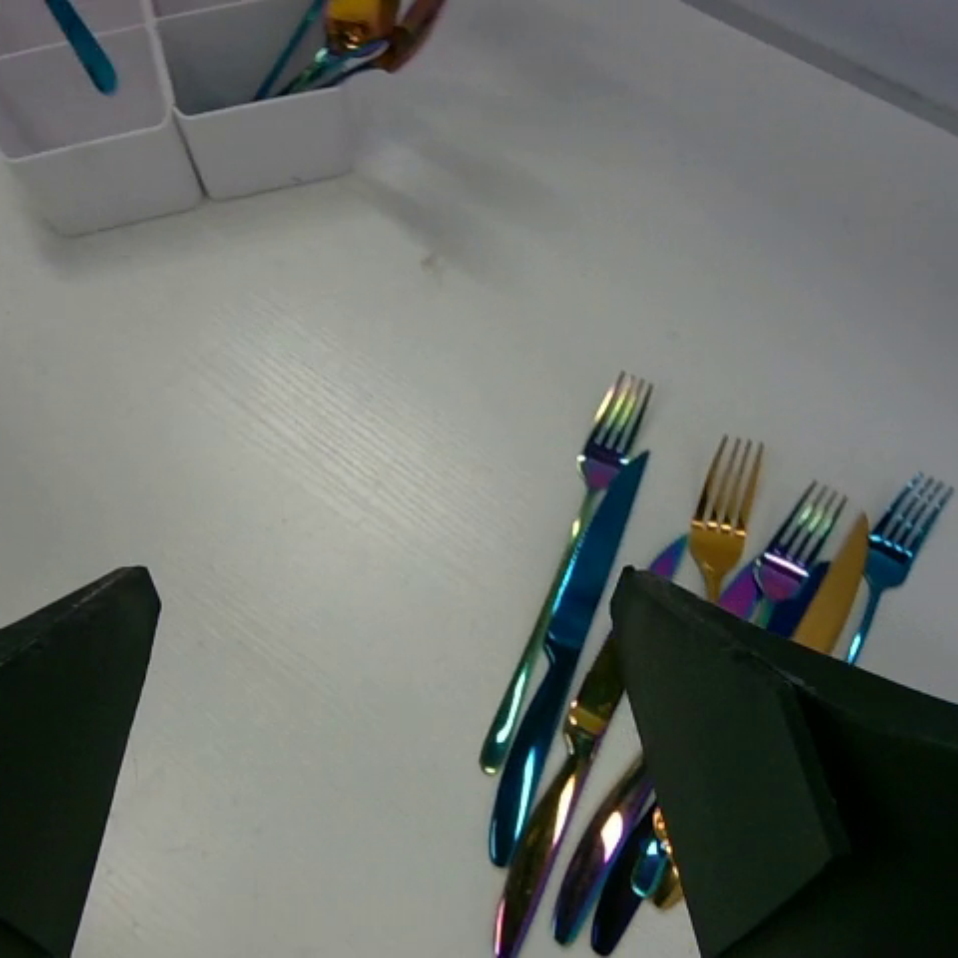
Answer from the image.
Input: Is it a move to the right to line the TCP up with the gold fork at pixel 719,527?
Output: Yes
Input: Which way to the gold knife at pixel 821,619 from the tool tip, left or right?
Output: Right
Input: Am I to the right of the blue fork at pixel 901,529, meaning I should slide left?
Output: No
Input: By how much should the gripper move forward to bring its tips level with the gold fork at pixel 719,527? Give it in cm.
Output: 15.8 centimeters
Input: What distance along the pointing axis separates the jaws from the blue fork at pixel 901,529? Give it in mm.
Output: 155 millimeters
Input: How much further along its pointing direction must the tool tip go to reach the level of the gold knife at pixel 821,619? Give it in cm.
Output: 11.4 centimeters
